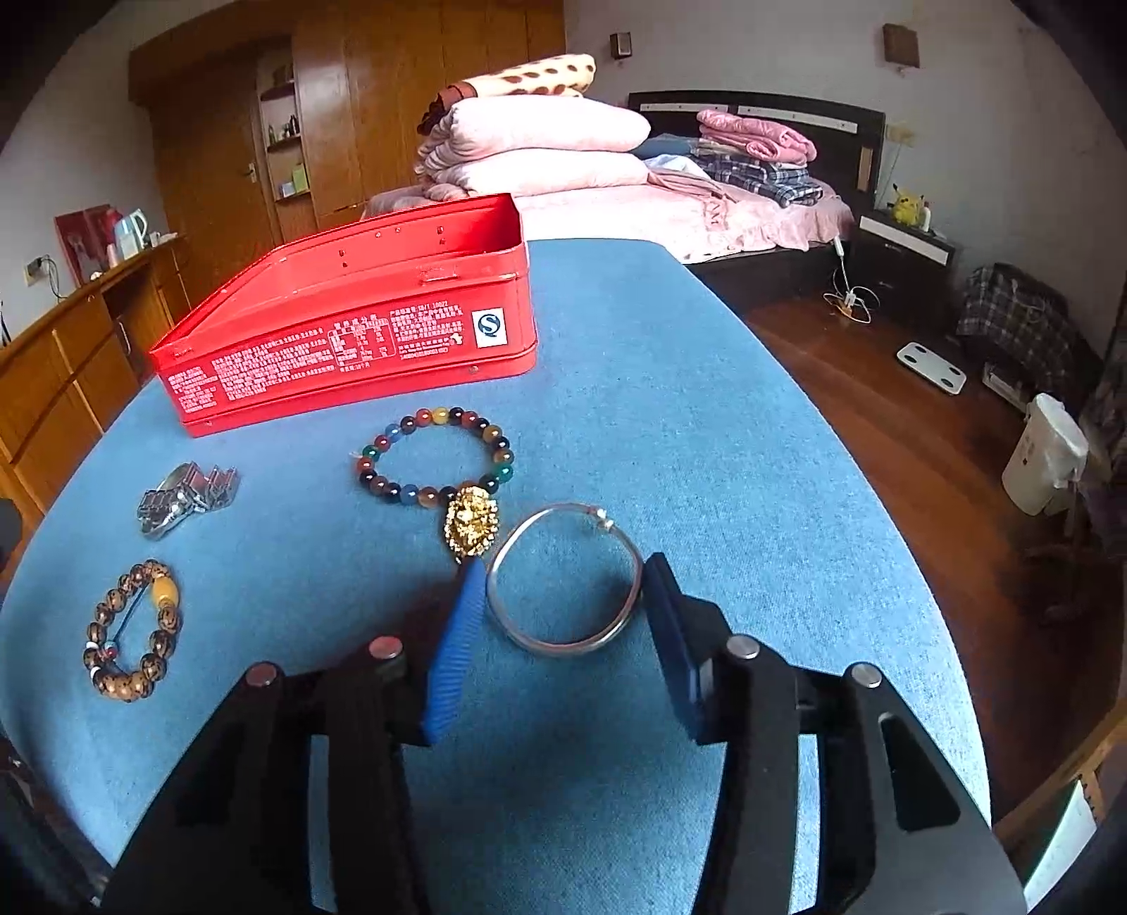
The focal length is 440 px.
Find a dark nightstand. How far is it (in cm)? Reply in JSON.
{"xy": [906, 264], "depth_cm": 128.1}
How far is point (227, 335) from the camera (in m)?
0.17
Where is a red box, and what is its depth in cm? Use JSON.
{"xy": [413, 300], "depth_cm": 18.5}
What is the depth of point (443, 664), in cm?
7.3
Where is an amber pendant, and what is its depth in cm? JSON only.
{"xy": [471, 526], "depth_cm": 14.5}
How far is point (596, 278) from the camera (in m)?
0.33
